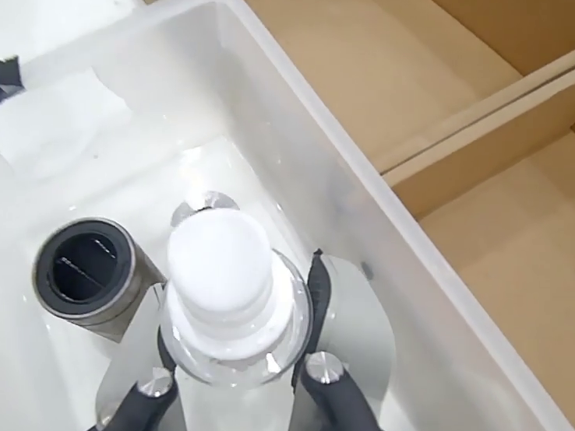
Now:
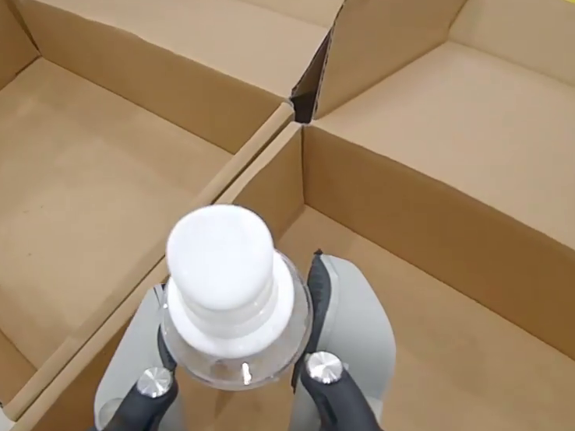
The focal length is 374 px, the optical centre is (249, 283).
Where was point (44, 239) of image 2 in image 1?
[307, 74]
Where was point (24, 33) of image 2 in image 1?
out of view
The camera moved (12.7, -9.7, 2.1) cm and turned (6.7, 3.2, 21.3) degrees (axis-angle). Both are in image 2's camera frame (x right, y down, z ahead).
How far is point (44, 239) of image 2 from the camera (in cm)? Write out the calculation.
Same point in image 1: (307, 74)
Lens distortion: small
Without the rotation = (307, 74) rotated by (-6.7, -3.2, -21.3) degrees = (216, 125)
Parallax in x = 216 - 44 = 172 px
Pixels from centre = 216 - 249 = -33 px
Depth = (focal length × move right - pixels from centre × move ahead) / parallax = (374 × 12.7 - (-33) × 2.1) / 172 = (4749.8 - (-69.3)) / 172 = 4819.1 / 172 = 28.0 cm
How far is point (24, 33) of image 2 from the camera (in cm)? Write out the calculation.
Same point in image 1: out of view, so can't triangulate
Depth by eye ≈ 34.9 cm
